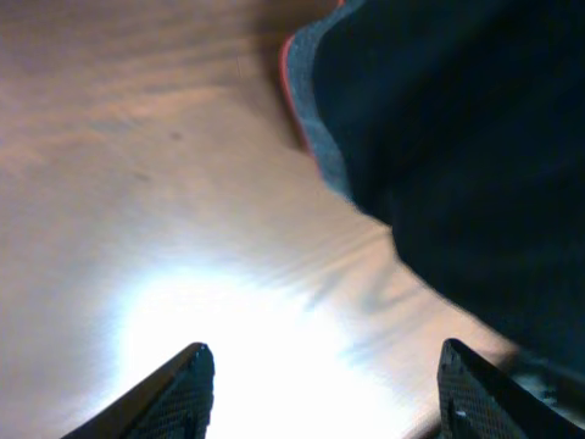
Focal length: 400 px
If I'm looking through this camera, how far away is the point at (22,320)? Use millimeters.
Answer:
The camera is 274 mm from the point at (22,320).
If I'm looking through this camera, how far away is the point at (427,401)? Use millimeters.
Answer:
The camera is 402 mm from the point at (427,401).
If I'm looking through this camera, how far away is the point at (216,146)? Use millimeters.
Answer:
The camera is 311 mm from the point at (216,146).
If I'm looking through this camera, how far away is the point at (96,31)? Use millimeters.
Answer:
The camera is 279 mm from the point at (96,31).
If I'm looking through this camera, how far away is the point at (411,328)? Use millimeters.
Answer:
The camera is 388 mm from the point at (411,328).
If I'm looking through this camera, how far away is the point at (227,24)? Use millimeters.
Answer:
The camera is 308 mm from the point at (227,24).
